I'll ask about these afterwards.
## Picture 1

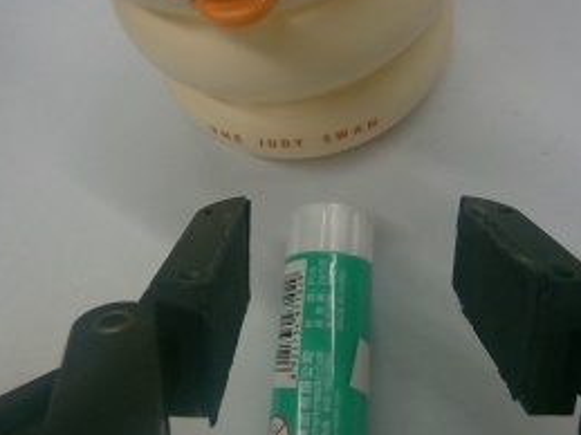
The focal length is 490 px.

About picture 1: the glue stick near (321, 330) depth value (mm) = 122
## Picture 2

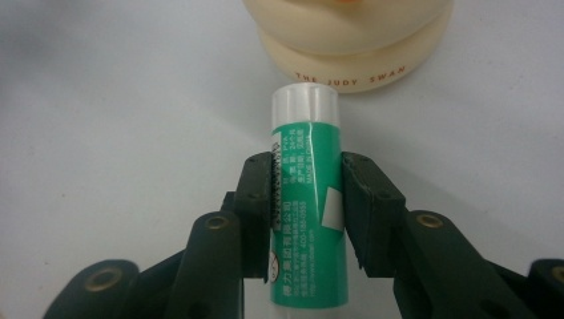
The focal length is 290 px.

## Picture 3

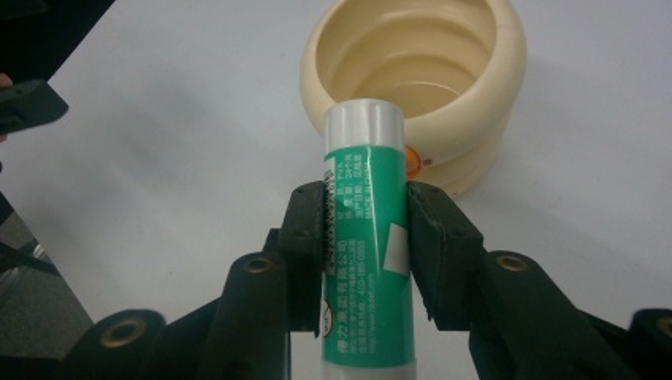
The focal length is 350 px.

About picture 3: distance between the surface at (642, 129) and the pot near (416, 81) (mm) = 136
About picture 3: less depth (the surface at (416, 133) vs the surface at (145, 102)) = surface at (416, 133)
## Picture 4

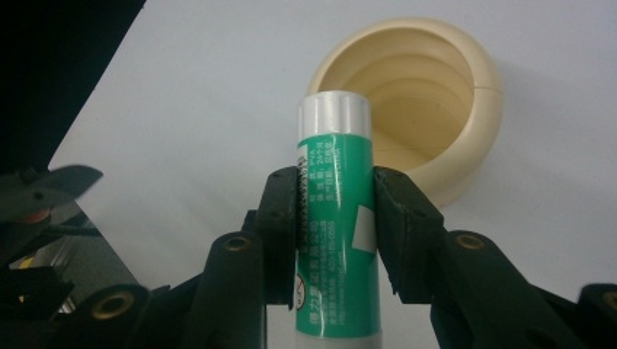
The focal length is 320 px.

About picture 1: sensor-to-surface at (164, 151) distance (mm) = 185
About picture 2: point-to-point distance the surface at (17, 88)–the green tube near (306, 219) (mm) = 285
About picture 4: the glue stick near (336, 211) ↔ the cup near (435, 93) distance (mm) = 183
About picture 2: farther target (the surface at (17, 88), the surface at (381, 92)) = surface at (17, 88)
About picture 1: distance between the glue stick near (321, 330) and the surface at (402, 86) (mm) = 74
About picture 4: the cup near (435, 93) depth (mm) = 233
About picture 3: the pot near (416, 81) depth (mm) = 243
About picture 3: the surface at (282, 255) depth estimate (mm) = 72
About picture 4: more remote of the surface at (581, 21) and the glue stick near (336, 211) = surface at (581, 21)
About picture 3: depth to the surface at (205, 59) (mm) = 329
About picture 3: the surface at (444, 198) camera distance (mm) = 88
